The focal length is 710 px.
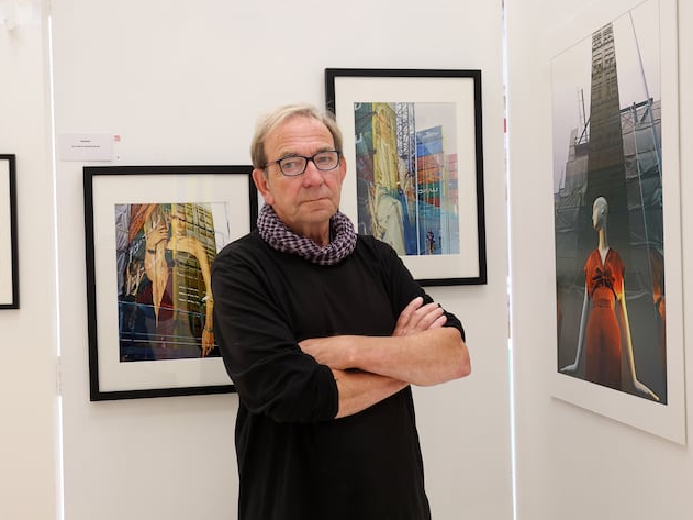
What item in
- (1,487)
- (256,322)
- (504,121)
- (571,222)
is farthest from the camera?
(1,487)

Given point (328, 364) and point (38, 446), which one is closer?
point (328, 364)

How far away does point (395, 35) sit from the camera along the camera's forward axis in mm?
2466

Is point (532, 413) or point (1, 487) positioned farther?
point (1, 487)

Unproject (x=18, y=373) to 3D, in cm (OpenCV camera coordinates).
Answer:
(-162, 56, 346)

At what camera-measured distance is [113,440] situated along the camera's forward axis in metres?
2.26

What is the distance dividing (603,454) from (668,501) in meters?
0.30

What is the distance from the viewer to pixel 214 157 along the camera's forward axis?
7.63ft

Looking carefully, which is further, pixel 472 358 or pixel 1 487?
pixel 1 487

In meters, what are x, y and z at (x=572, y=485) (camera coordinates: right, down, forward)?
(0.71, 0.70, 2.26)

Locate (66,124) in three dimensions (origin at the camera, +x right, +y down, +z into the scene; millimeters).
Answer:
(-892, -430, 2243)

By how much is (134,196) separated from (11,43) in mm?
1767

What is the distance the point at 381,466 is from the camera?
5.73 feet

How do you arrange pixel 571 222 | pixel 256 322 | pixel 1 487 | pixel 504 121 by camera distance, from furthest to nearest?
pixel 1 487
pixel 504 121
pixel 571 222
pixel 256 322

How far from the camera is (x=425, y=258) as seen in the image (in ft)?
8.03

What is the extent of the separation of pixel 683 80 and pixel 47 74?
1.87 m

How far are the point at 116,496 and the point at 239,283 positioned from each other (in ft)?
3.38

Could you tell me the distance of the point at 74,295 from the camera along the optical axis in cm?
225

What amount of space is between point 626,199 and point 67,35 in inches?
68.9

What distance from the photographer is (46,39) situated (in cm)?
228

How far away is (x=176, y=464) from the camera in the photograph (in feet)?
7.52

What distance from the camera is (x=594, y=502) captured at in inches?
84.0

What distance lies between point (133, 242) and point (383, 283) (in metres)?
0.84
